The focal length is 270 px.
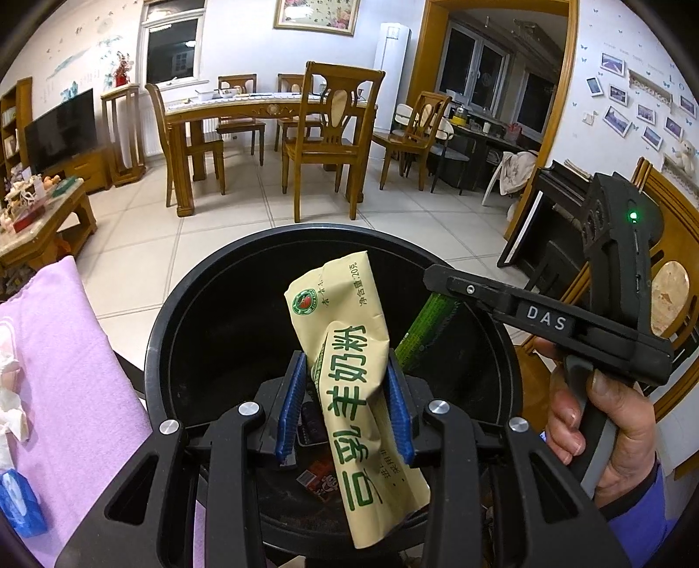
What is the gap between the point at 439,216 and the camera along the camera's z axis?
213.7 centimetres

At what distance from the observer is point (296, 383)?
9.7cm

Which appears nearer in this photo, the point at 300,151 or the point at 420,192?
the point at 300,151

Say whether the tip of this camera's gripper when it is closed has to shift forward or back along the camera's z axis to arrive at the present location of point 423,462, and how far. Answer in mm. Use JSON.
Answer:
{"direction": "back", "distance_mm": 66}

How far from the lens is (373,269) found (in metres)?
0.289

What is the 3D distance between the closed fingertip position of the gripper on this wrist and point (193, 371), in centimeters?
12.6

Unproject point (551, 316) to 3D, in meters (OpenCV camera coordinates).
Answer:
(0.103, 0.011, 0.104)

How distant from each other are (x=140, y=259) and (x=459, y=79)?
459.4 centimetres

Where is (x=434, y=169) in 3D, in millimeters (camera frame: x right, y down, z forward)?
(1008, -1371, 2653)

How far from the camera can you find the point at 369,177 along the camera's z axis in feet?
8.232

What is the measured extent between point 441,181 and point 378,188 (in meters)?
1.013

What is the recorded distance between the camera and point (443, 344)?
25.6cm

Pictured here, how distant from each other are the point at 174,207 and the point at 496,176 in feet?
9.771

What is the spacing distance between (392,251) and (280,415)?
8.97 inches

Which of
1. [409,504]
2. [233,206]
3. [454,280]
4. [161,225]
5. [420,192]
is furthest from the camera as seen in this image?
[420,192]

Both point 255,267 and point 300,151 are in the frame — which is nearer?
point 255,267

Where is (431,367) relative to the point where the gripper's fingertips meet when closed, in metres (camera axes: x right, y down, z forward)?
(0.091, 0.042, 0.131)

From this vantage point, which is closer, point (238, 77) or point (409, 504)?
point (409, 504)

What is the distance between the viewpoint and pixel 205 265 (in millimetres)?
203

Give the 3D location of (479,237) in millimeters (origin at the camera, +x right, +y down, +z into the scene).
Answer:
(1111, -455, 1985)

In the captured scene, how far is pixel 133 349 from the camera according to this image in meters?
0.878

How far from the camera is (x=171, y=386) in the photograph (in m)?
0.140

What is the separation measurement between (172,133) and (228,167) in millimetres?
1201

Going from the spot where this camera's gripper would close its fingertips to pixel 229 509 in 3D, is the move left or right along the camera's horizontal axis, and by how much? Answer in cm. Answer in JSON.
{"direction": "left", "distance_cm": 2.4}

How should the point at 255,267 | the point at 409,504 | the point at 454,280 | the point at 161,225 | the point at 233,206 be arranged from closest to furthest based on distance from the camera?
the point at 409,504
the point at 454,280
the point at 255,267
the point at 161,225
the point at 233,206

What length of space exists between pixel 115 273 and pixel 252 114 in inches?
49.53

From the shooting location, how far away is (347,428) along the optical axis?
95 mm
